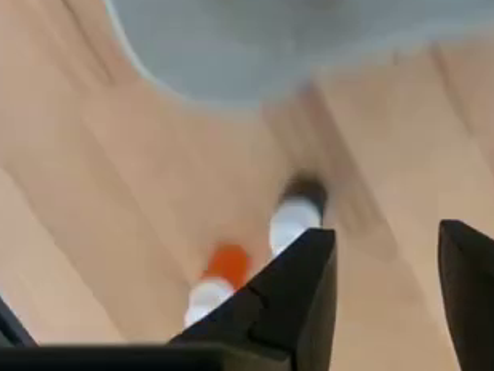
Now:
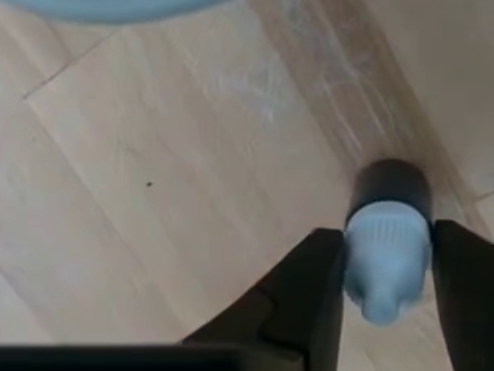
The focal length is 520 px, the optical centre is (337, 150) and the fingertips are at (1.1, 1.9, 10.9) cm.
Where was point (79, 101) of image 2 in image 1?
[115, 109]
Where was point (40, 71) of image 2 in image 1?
[89, 86]
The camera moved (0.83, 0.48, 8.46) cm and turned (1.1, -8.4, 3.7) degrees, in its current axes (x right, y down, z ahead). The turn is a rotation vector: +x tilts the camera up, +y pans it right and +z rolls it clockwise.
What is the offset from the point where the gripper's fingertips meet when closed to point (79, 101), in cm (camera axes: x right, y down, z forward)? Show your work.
Match in image 1: (115, 109)
Lens distortion: small
Corrected for the turn = (115, 109) rotated by (-1.1, 8.4, -3.7) degrees = (199, 132)
Disparity in x = 199 - 79 = 120 px
Pixels from centre = 199 - 337 = -138 px
Depth = (focal length * move right - pixels from centre * move ahead) / disparity = (520 * 0.83 - (-138) * 8.46) / 120 = (431.6 - (-1167.48)) / 120 = 1599.08 / 120 = 13.3 cm
Right of the camera = (x - centre x) * depth / focal length = (79 - 337) * 13.3 / 520 = -6.6 cm
Down from the camera = (y - centre y) * depth / focal length = (101 - 150) * 13.3 / 520 = -1.3 cm
Offset = (right, down, depth) - fingertips = (-6.6, -1.3, 13.3) - (1.1, 1.9, 10.9) = (-7.7, -3.2, 2.4) cm
Is that point where the fingertips would close? no
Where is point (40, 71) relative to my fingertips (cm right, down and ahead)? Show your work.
Match in image 1: (89, 86)
Lens distortion: small
Corrected for the turn = (89, 86) rotated by (-1.1, 8.4, -3.7) degrees = (174, 112)
Disparity in x = 174 - 40 = 134 px
Pixels from centre = 174 - 337 = -163 px
Depth = (focal length * move right - pixels from centre * move ahead) / disparity = (520 * 0.83 - (-163) * 8.46) / 134 = (431.6 - (-1378.98)) / 134 = 1810.58 / 134 = 13.5 cm
Right of the camera = (x - centre x) * depth / focal length = (40 - 337) * 13.5 / 520 = -7.7 cm
Down from the camera = (y - centre y) * depth / focal length = (71 - 150) * 13.5 / 520 = -2.1 cm
Offset = (right, down, depth) - fingertips = (-7.7, -2.1, 13.5) - (1.1, 1.9, 10.9) = (-8.8, -4.0, 2.6) cm
Is that point where the fingertips would close? no
